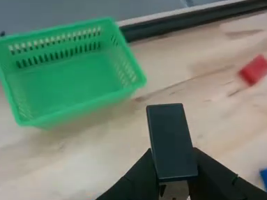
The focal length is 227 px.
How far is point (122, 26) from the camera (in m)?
0.361
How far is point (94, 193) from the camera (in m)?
0.277
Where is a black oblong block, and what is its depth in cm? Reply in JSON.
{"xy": [170, 142], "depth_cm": 9.0}
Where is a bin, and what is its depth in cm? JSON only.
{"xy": [65, 72], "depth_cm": 32.1}
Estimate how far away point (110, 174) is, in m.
0.290
